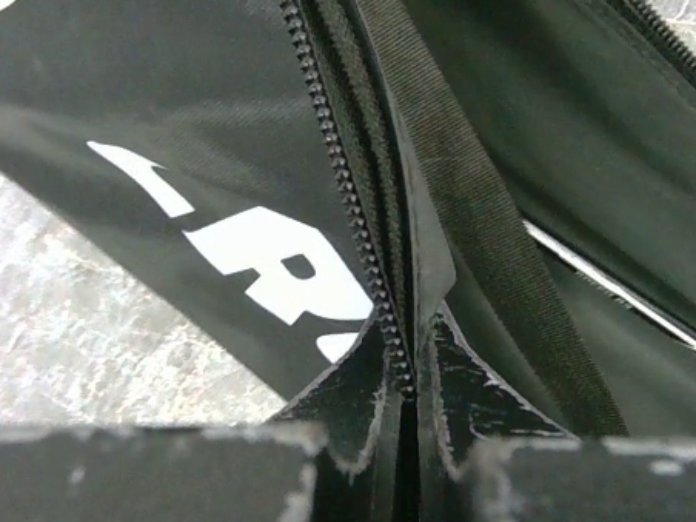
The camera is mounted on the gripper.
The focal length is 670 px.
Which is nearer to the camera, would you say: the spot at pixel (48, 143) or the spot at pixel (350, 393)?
the spot at pixel (350, 393)

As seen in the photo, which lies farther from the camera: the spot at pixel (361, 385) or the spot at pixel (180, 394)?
the spot at pixel (180, 394)

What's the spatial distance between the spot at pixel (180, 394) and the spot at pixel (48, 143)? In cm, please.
10.7 cm

